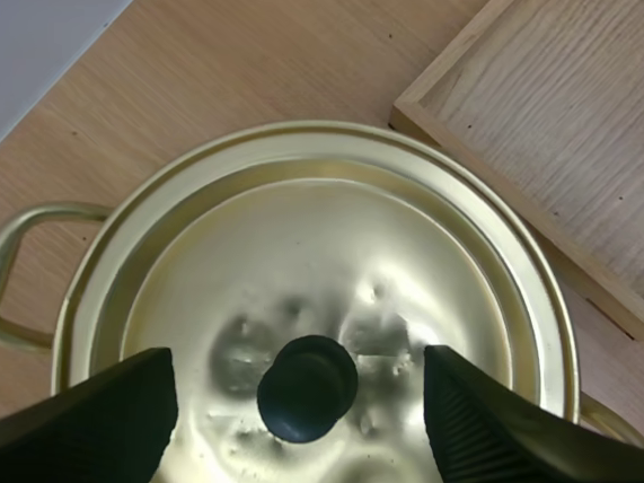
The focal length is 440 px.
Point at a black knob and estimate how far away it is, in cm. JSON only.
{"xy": [306, 388], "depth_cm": 11.4}
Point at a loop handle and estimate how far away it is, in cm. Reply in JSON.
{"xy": [5, 274], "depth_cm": 13.5}
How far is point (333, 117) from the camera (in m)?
0.223
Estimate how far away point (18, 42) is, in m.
0.229
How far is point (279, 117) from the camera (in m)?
0.224
